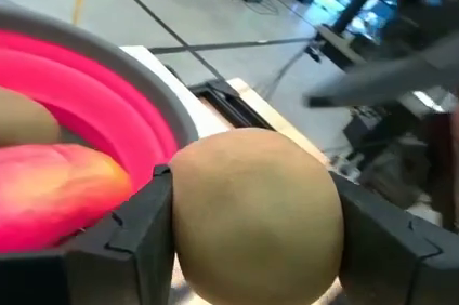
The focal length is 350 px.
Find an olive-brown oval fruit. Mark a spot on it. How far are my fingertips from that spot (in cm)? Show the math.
Where the fingertips would meet: pixel (250, 183), depth ≈ 11.0 cm
Olive-brown oval fruit: pixel (257, 214), depth ≈ 7.9 cm
Forward = object depth - fingertip depth = 7.9 - 11.0 = -3.1 cm
Right of the fingertips ≈ -0.1 cm
Down from the fingertips ≈ 0.2 cm
Distance = sqrt(forward^2 + right^2 + down^2) = sqrt((-3.1)^2 + (-0.1)^2 + 0.2^2) = 3.1 cm
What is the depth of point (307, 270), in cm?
7.9
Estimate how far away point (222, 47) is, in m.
3.22
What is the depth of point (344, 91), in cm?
10.3
